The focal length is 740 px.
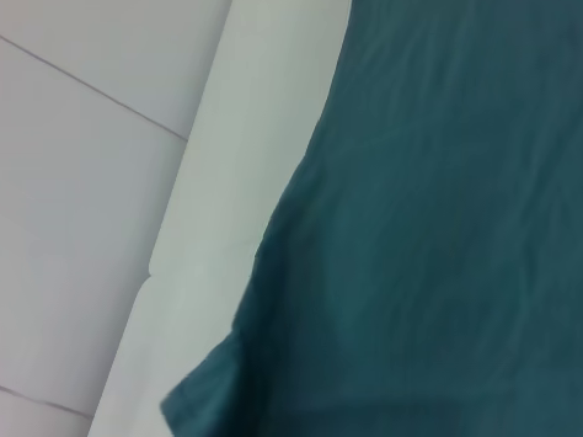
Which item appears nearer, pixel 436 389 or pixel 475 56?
pixel 436 389

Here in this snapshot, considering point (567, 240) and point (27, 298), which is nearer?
point (567, 240)

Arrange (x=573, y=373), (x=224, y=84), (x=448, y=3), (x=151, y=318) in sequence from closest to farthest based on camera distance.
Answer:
(x=573, y=373)
(x=448, y=3)
(x=151, y=318)
(x=224, y=84)

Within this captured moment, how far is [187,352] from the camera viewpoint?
28.63 inches

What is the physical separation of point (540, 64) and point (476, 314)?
168 mm

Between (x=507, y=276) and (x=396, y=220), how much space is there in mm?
122

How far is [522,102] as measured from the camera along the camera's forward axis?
0.479 meters

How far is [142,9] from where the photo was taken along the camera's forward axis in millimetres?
996

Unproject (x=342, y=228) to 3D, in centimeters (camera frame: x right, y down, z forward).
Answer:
(4.0, 0.8, 58.9)

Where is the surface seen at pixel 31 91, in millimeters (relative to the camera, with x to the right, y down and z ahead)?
(-309, -150, 895)

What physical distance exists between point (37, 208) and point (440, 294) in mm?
573

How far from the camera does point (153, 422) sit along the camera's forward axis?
723mm

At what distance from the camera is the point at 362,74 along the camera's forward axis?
671 millimetres

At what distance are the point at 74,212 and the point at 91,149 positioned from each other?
3.26 inches

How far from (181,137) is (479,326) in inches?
25.53

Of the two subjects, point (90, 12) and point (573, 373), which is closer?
point (573, 373)

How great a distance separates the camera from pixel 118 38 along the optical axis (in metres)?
0.971

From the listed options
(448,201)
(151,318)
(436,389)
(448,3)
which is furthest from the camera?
(151,318)

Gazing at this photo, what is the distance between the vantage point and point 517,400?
0.384 meters

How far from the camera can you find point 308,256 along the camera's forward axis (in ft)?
1.995

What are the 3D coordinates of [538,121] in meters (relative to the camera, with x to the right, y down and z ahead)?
(0.150, -0.059, 0.461)

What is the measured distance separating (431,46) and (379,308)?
0.222 meters

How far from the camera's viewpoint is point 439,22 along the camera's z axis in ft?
1.974
